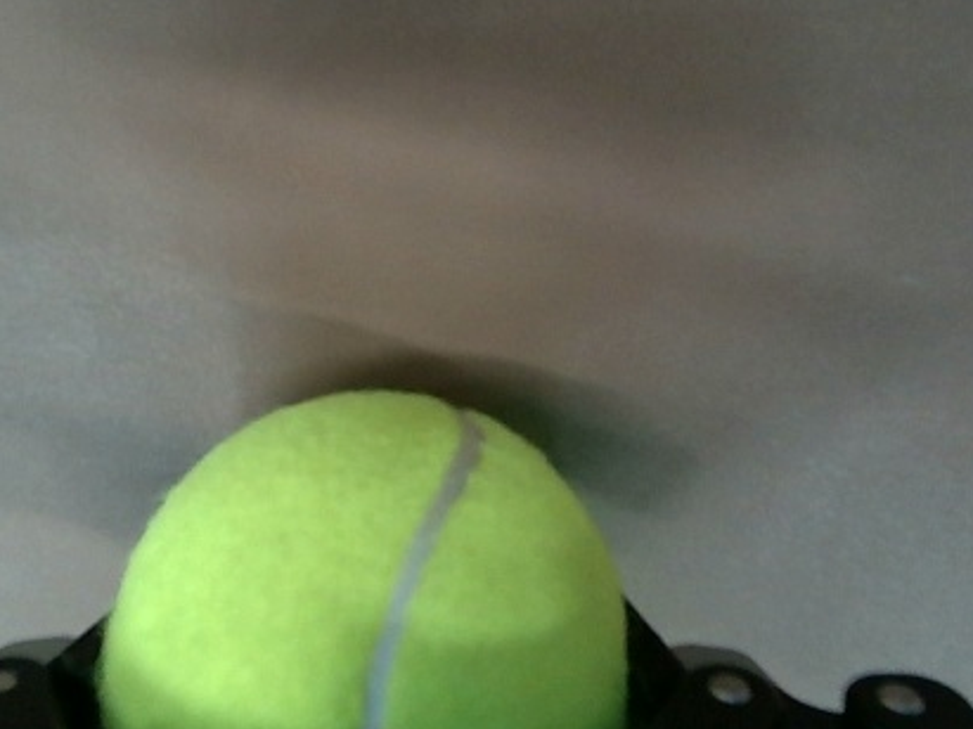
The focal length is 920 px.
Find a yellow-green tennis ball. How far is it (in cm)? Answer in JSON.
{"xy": [368, 616], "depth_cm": 9.8}
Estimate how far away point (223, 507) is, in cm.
10.9
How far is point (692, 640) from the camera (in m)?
0.178
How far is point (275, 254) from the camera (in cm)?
12.7
